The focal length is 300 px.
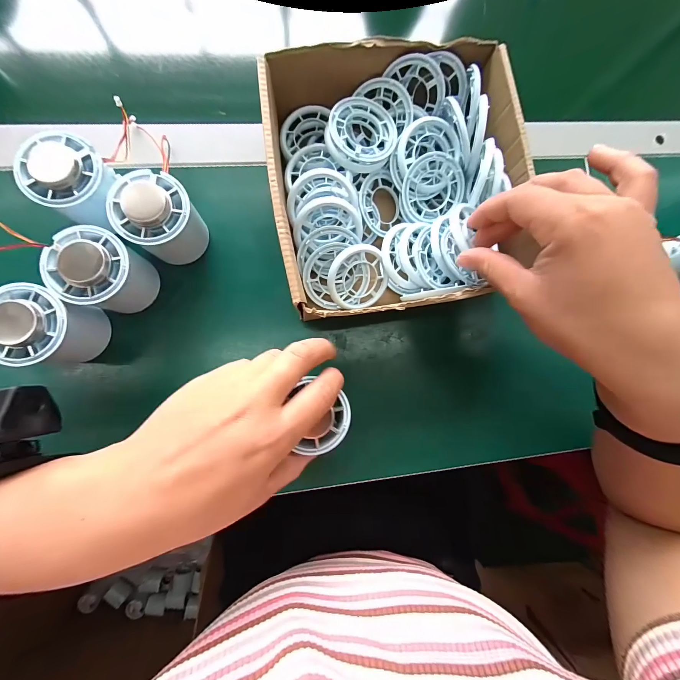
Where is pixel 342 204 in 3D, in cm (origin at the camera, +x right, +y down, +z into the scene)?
(0.2, -10.9, 23.8)

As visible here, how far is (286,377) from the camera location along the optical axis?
0.170 metres

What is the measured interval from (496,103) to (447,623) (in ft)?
1.257

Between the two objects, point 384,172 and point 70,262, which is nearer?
point 70,262

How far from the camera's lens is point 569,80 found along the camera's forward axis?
0.681 metres

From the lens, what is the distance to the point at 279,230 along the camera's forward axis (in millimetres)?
201

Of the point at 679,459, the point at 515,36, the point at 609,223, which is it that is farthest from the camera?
the point at 515,36

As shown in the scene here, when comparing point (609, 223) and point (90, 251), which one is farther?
point (90, 251)

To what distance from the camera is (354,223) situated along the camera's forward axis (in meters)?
0.246

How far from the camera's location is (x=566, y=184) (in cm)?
18.0

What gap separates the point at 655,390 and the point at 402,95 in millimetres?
274

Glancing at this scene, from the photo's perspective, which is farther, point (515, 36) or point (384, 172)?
point (515, 36)

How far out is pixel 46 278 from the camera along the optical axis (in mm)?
200

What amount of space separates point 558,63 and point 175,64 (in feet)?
2.778

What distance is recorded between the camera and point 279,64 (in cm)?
22.2

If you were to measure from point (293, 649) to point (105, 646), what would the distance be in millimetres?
1105

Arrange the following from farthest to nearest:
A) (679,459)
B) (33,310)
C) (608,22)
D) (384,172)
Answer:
(608,22)
(384,172)
(33,310)
(679,459)

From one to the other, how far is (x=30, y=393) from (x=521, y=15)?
106.1 cm

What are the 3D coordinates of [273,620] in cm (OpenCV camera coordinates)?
(-4.2, 17.8, 18.7)

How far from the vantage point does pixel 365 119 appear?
255 millimetres

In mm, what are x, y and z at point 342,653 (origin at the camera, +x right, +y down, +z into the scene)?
(1, 179, 169)

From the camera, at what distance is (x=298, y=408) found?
172 millimetres

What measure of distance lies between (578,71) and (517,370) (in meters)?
0.800
